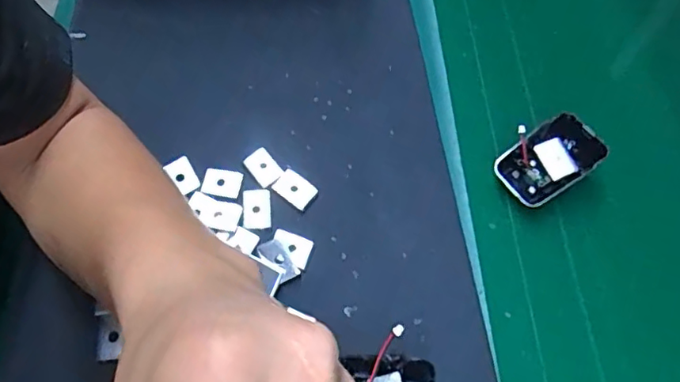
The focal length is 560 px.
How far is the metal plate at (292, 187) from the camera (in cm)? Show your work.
Edges: (279, 177), (311, 202)
Physical span ≈ 2.9 cm
Span in the image = sqrt((311 - 279)^2 + (202 - 177)^2) = 41 px
Depth = focal length * physical span / span in the image = 560 * 2.9 / 41 = 39.6 cm
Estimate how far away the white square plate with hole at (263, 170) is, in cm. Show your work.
Edges: (251, 153), (275, 182)
Physical span ≈ 2.8 cm
Span in the image = sqrt((275 - 251)^2 + (182 - 153)^2) = 38 px
Depth = focal length * physical span / span in the image = 560 * 2.8 / 38 = 41.3 cm
